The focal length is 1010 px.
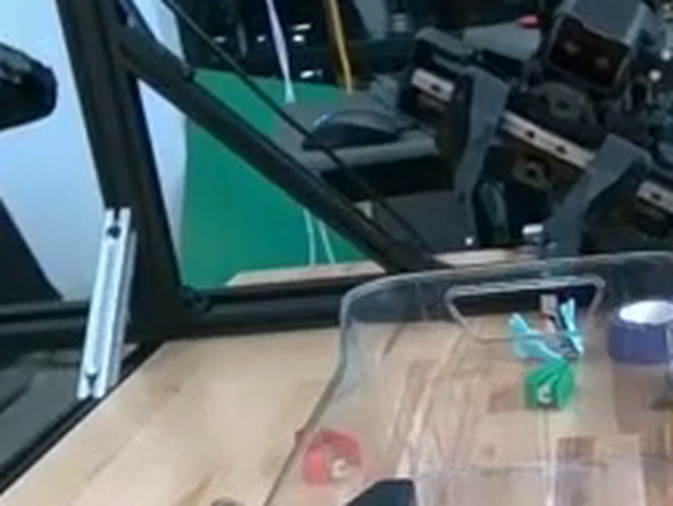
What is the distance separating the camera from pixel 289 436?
0.593 m

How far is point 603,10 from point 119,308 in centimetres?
40.6

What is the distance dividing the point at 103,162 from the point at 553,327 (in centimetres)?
36.0

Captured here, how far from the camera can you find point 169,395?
2.306ft

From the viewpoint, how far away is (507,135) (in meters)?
0.571

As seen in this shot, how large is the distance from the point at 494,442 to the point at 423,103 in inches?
7.48

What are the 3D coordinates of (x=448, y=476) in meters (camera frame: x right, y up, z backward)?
(0.057, -0.114, -0.505)

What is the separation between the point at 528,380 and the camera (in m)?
0.599

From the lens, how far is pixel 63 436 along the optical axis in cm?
66.1

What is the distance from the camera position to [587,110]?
56.6 cm

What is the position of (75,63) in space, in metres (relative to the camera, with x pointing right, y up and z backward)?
(-0.177, 0.129, -0.752)

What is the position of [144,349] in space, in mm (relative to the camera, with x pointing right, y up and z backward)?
(-145, -76, -806)

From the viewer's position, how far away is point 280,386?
67.8cm

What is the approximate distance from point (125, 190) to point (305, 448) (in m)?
0.316

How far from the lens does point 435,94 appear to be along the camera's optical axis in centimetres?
56.7

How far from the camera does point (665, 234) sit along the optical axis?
0.614 metres
